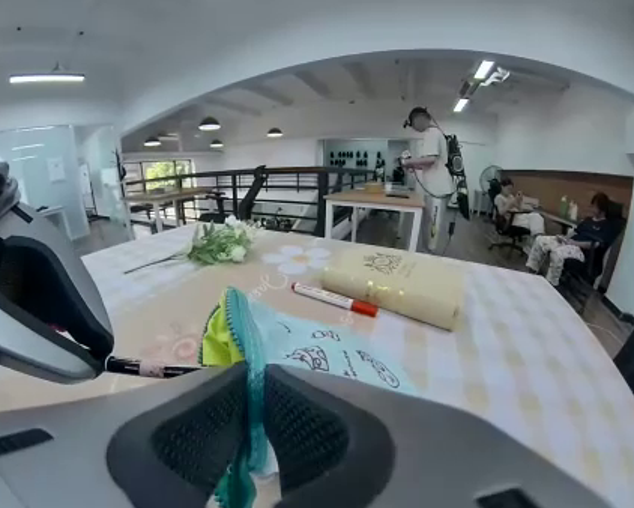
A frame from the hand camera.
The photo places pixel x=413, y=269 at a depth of 15.9 in.
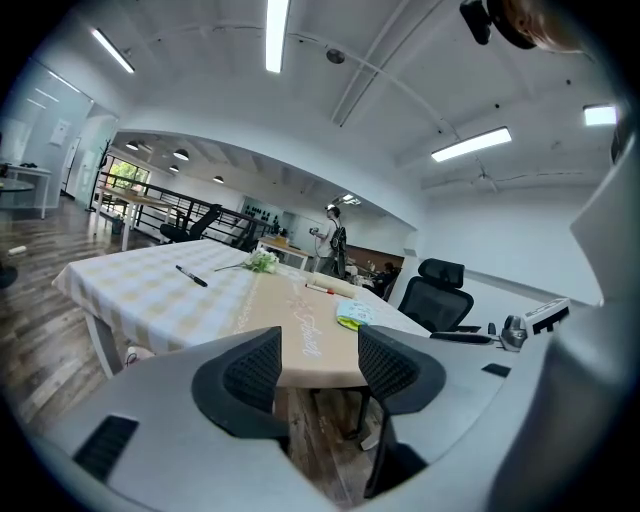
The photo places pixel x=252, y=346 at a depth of 2.5 in.
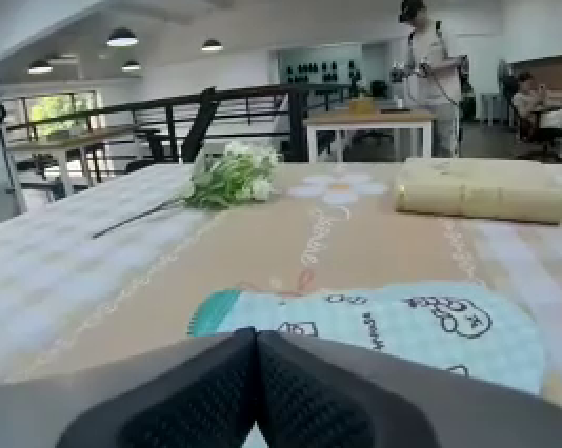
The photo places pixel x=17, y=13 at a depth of 111.1 in.
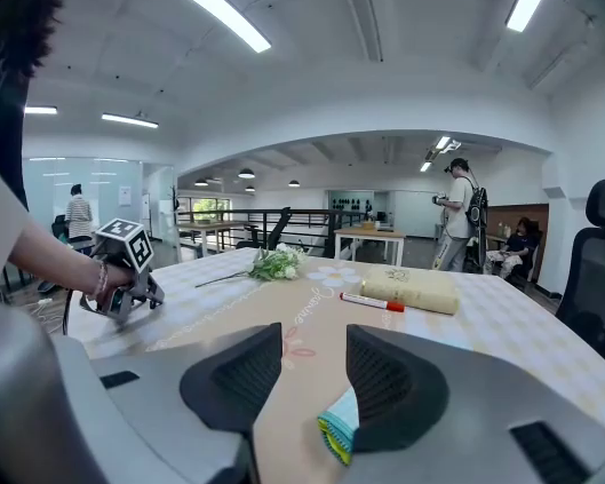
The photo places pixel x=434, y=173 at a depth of 165.5 in.
